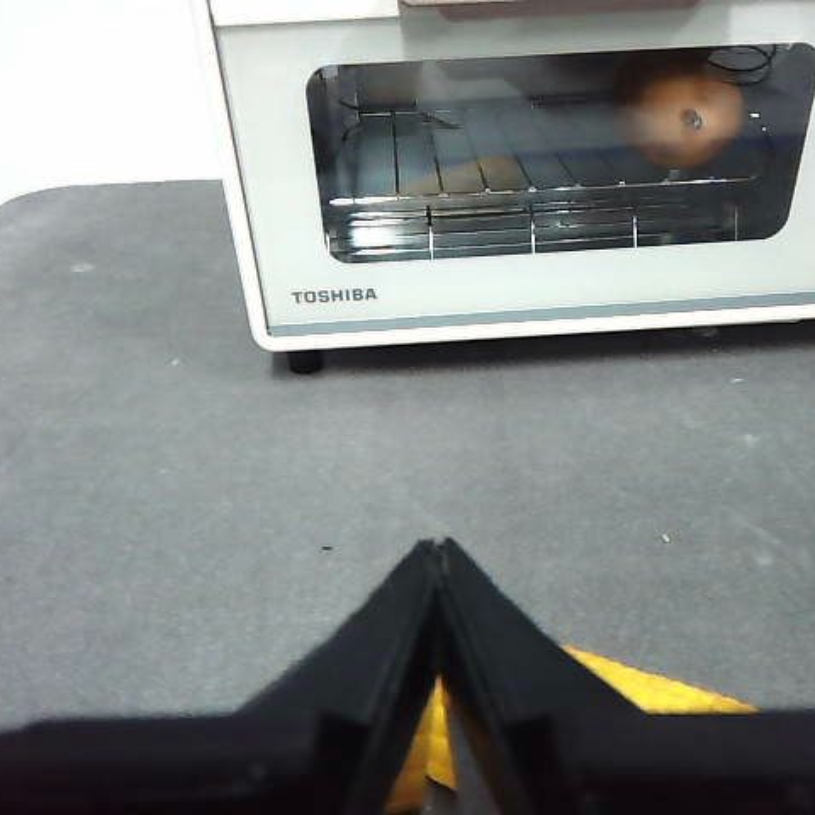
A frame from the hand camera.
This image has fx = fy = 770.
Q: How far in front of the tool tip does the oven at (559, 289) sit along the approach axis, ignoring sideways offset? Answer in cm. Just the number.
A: 27.8
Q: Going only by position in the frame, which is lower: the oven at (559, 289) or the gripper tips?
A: The gripper tips
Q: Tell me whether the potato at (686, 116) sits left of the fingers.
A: No
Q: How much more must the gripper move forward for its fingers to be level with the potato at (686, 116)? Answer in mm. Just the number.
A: 263
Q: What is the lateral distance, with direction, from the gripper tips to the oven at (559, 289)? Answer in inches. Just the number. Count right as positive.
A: 2.4
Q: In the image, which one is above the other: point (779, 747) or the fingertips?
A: The fingertips
